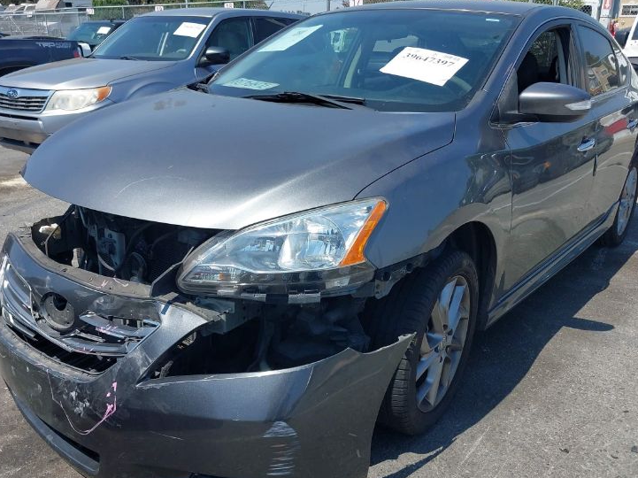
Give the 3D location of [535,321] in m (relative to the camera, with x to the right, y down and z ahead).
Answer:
(1.30, 0.50, 3.96)

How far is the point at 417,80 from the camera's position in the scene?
3113mm

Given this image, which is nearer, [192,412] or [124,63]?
[192,412]

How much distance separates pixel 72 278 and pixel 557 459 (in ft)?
6.58

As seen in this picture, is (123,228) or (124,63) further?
(124,63)

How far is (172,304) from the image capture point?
2.06m

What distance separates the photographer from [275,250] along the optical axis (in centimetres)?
207

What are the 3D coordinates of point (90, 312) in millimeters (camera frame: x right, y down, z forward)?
(-747, 242, 2167)

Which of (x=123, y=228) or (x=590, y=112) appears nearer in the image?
(x=123, y=228)

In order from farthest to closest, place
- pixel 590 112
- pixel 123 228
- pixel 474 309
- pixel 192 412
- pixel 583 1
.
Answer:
1. pixel 583 1
2. pixel 590 112
3. pixel 474 309
4. pixel 123 228
5. pixel 192 412

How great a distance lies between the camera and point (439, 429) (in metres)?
2.84

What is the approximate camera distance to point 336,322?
225 cm

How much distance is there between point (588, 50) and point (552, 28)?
612mm

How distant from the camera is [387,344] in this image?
2.33 metres

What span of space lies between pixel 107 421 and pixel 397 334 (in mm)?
1005

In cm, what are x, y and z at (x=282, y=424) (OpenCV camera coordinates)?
(-11, 55, 196)

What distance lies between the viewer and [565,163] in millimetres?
3455

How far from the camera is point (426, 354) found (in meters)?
2.61

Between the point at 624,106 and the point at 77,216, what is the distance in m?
3.53

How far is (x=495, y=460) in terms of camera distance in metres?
2.65

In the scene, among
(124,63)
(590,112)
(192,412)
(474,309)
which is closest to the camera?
(192,412)

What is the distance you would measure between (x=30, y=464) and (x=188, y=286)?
3.76ft

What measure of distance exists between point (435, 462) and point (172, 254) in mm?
1319
